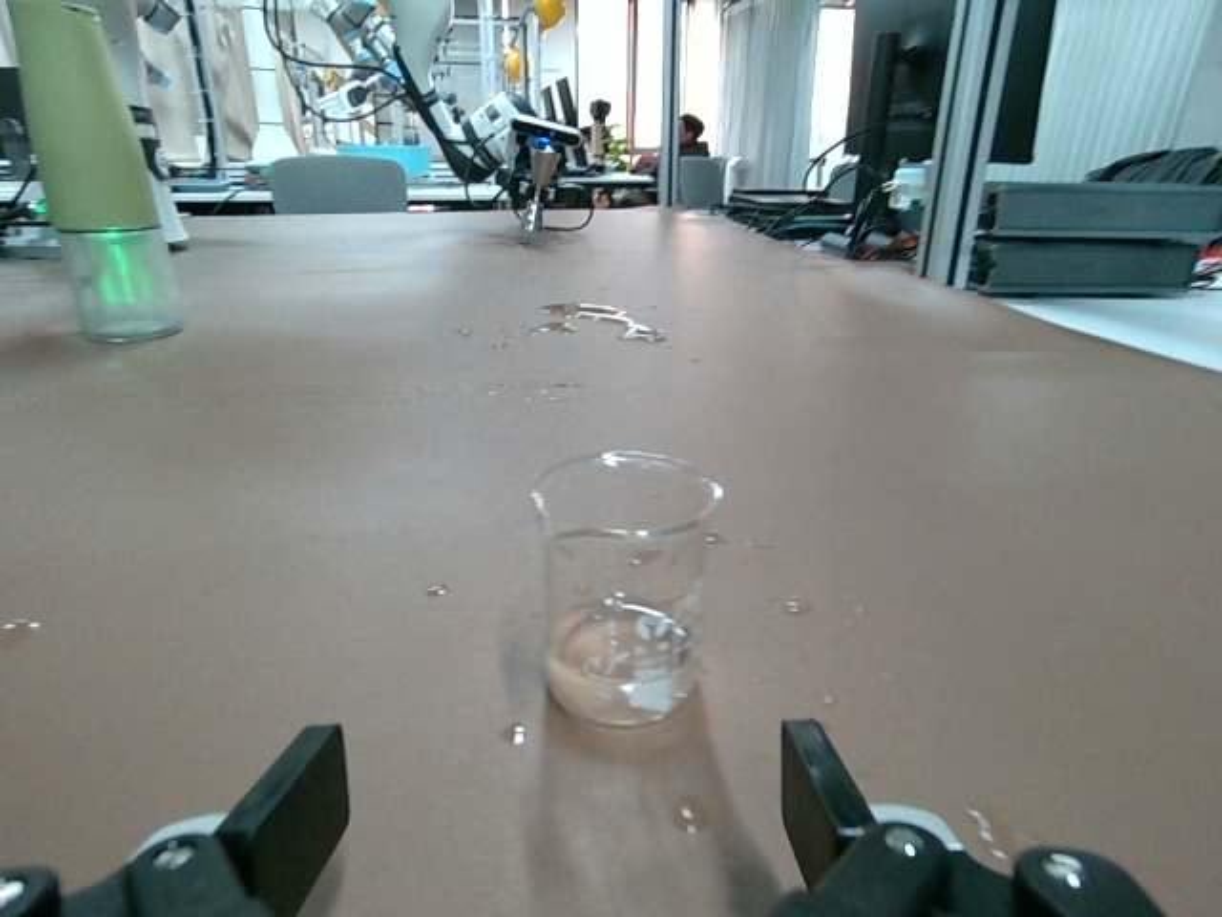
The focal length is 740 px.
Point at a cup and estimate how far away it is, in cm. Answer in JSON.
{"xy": [621, 514], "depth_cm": 32.3}
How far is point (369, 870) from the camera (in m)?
0.165
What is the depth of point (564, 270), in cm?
94.0
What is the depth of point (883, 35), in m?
1.208
